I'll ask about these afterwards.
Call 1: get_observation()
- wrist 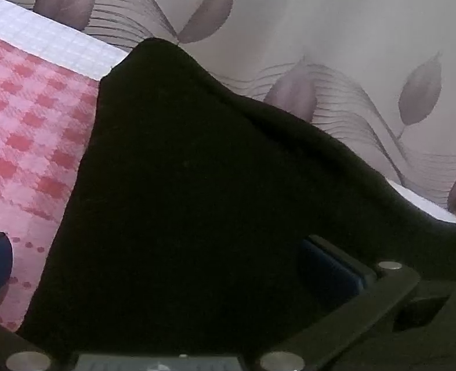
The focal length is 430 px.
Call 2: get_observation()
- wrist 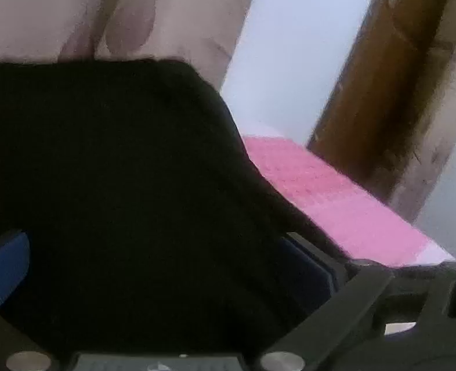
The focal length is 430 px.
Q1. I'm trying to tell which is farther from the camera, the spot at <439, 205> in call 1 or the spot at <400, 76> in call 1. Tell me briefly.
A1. The spot at <439, 205> in call 1, by depth.

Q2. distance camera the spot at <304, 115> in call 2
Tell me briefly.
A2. Depth: 0.910 m.

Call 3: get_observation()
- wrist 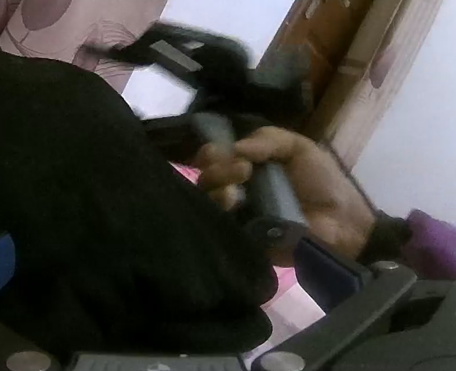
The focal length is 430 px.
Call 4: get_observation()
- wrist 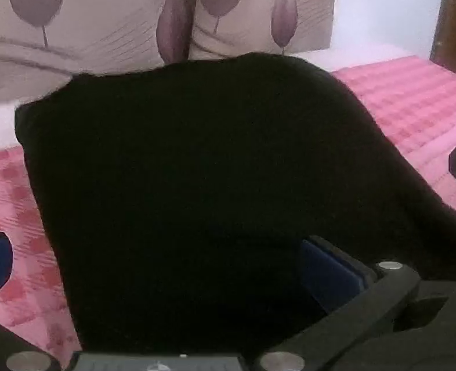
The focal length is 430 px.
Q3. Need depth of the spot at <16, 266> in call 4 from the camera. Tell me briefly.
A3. Around 0.212 m.

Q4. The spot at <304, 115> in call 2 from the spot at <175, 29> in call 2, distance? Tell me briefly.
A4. Around 0.466 m, point to point.

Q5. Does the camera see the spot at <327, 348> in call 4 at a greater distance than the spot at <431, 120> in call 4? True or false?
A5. false

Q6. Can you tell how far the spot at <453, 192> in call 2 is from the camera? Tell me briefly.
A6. 1.475 m from the camera.

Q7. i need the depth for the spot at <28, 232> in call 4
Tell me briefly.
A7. Close to 0.233 m.

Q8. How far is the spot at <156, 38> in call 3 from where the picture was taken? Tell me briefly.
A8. Its depth is about 0.314 m.

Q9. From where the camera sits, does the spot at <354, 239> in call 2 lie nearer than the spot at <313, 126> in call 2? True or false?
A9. true

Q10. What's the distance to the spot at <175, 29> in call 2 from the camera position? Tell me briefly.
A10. 0.507 m or so.

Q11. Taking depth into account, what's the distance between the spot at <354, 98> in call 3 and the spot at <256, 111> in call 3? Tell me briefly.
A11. Approximately 1.033 m.

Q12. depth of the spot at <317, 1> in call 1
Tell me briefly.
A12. Close to 0.376 m.

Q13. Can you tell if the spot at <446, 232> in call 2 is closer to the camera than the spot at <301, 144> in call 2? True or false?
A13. false

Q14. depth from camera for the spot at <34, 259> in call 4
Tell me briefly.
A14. Maybe 0.218 m.

